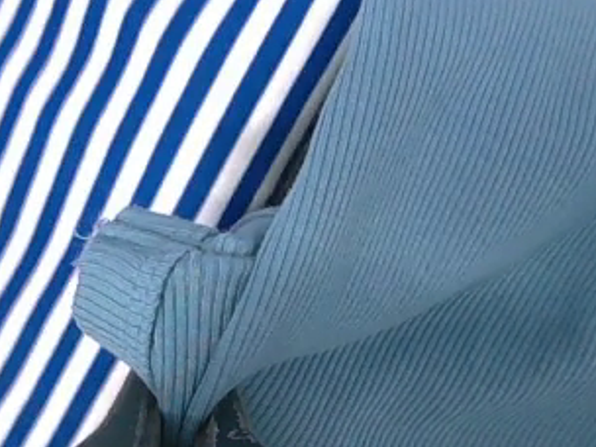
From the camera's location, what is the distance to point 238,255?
124mm

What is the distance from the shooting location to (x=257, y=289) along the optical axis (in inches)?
4.81

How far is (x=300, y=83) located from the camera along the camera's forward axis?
0.538ft

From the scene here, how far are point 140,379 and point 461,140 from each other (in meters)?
0.07

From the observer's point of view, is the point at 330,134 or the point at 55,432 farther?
the point at 55,432

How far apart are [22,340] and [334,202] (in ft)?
0.30

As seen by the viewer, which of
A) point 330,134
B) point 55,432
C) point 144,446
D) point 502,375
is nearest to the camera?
point 144,446

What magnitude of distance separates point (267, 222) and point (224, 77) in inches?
1.94

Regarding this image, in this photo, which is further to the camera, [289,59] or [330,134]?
[289,59]

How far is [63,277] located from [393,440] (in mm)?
84

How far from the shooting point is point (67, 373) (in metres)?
0.18

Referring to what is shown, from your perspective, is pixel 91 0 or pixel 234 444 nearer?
pixel 234 444

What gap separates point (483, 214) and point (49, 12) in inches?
4.14

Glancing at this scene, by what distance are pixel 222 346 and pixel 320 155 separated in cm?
3.5

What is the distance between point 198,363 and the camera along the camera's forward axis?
0.12 m

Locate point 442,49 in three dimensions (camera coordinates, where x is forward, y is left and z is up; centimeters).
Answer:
(14.6, -2.6, 3.1)

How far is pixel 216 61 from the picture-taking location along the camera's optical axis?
165mm

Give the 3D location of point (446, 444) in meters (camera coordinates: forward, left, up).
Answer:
(0.155, -0.030, -0.045)

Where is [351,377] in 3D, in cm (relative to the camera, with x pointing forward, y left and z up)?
(15.3, -1.1, -3.1)

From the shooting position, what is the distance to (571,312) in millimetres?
158

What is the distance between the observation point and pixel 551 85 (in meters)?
0.15

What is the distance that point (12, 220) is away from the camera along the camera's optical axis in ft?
0.58

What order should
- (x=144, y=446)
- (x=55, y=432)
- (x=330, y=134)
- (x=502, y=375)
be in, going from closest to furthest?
1. (x=144, y=446)
2. (x=330, y=134)
3. (x=502, y=375)
4. (x=55, y=432)
